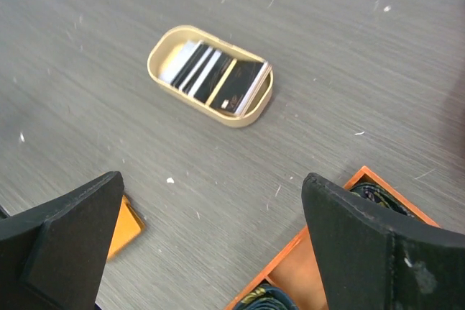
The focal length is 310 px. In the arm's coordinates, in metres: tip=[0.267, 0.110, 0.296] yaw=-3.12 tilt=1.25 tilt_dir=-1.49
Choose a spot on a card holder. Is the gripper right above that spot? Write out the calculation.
Card holder: at (180, 36)
Where the gripper would land: (249, 231)
Error right in the picture ≈ -0.093 m
Error up in the picture ≈ 0.294 m
Picture right, in the arm's axes = (cos(yaw), sin(yaw)) = (cos(-3.12), sin(-3.12)) = (-1.000, -0.022)
Picture up, in the arm's axes = (-sin(yaw), cos(yaw)) = (0.022, -1.000)
Move = error right * picture right + error up * picture up = -0.093 * (-1.000, -0.022) + 0.294 * (0.022, -1.000) = (0.099, -0.292) m
New position = tip + move = (0.267, 0.110) + (0.099, -0.292) = (0.366, -0.182) m
Length of the move = sqrt(0.099^2 + (-0.292)^2) = 0.308 m
Lined up (within 0.02 m)? 0.308 >= 0.02, so no
